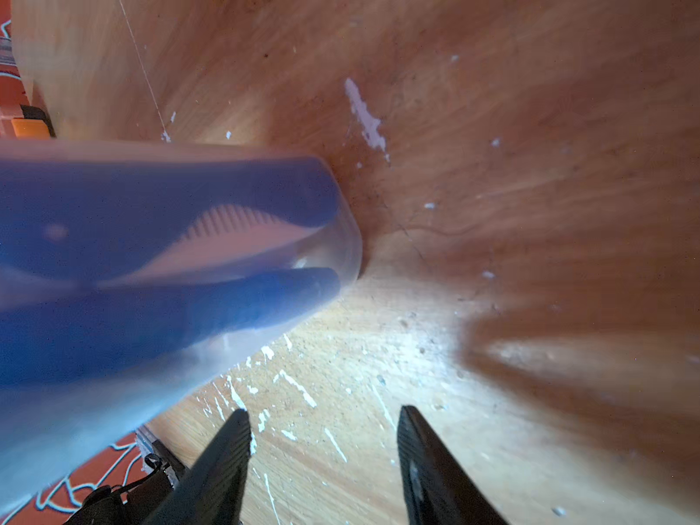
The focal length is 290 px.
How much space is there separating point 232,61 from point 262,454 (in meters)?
0.254

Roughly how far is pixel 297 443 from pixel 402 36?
0.210 metres

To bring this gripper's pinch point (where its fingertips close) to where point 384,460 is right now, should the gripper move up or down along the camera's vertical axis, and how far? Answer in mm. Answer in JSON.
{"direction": "down", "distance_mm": 40}

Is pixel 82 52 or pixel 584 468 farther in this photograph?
pixel 82 52

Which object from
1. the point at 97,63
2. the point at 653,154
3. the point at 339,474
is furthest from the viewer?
the point at 97,63

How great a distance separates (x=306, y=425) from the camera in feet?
0.595

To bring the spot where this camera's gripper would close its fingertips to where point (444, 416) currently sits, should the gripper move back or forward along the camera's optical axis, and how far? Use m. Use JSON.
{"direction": "forward", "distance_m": 0.023}

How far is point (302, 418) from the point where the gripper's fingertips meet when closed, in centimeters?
9.8

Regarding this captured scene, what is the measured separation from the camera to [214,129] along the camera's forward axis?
6.56 inches

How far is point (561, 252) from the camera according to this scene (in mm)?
83

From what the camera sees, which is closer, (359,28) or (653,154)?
(653,154)

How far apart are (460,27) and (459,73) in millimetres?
11

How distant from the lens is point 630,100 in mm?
69

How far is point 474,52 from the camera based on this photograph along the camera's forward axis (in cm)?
8.3

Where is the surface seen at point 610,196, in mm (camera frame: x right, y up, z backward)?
(61, 15, -75)

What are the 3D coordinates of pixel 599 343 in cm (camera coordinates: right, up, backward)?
(6.5, -2.0, -8.4)

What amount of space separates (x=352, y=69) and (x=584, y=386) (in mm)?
117

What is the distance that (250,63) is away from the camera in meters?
0.135

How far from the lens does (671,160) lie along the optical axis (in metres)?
0.068

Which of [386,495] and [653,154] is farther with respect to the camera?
[386,495]

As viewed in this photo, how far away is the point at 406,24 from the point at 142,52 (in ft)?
0.697

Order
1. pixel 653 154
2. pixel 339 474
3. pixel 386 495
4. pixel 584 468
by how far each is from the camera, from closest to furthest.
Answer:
pixel 653 154 < pixel 584 468 < pixel 386 495 < pixel 339 474

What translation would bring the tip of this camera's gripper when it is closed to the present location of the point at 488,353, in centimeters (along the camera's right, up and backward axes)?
(5.3, 2.1, -0.6)

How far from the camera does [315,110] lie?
120 mm

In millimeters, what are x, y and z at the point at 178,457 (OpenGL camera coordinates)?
(-255, -269, -421)

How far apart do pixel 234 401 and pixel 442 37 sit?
0.852ft

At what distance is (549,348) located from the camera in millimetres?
91
